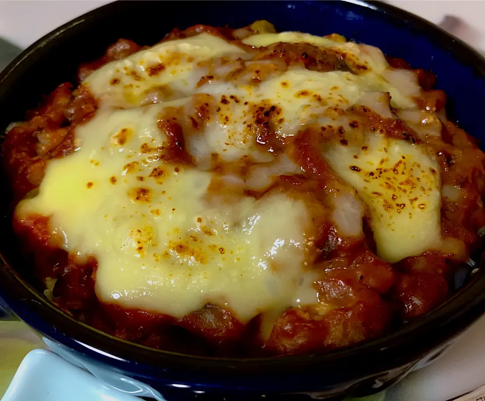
### Tell me how long the chunk of meat in sauce at (328, 327) is, end to end.
a. 3.6 centimeters
b. 5.3 centimeters
c. 2.4 centimeters
d. 7.8 centimeters
a

